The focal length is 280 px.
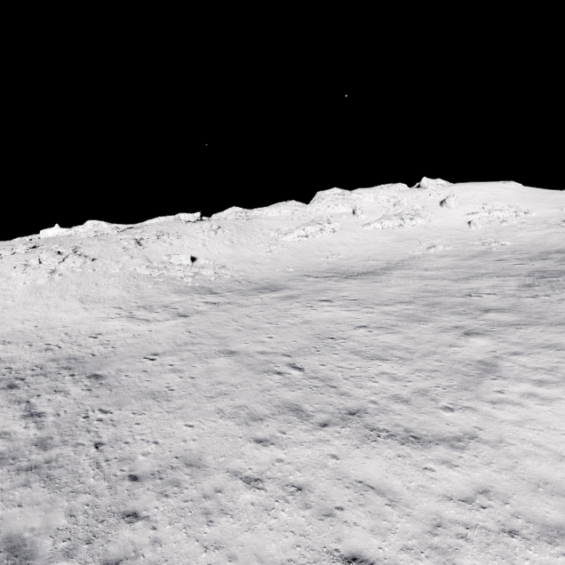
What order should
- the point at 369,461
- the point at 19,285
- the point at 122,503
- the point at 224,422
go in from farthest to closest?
the point at 19,285 → the point at 224,422 → the point at 369,461 → the point at 122,503

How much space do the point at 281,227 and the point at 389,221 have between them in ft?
64.9

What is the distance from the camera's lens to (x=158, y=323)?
2089cm

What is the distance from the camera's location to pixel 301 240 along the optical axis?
158 ft

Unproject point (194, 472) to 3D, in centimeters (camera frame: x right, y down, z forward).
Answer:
(-270, 587, 878)

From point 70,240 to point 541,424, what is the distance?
52.0 meters

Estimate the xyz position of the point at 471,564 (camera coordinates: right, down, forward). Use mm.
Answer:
(4258, 6363, 6374)

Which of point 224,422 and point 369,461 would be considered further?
point 224,422

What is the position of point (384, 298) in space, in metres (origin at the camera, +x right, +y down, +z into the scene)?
(8.13, 1.32, 22.67)

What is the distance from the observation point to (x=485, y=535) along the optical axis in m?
6.92

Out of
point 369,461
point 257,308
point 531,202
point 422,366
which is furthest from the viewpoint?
point 531,202

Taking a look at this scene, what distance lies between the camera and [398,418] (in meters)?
10.7

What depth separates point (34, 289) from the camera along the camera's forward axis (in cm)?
2783

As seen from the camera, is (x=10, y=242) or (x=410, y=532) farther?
(x=10, y=242)

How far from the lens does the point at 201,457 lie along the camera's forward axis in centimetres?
930

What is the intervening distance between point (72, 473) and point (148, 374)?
5.47 m

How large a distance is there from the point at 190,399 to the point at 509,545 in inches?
425

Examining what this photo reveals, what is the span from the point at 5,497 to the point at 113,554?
411 cm

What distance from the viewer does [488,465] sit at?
8.70 meters

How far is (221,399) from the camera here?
12.0 metres

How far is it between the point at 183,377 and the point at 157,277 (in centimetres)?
2063

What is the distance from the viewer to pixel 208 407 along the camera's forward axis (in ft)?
37.9

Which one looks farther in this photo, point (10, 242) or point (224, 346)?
point (10, 242)
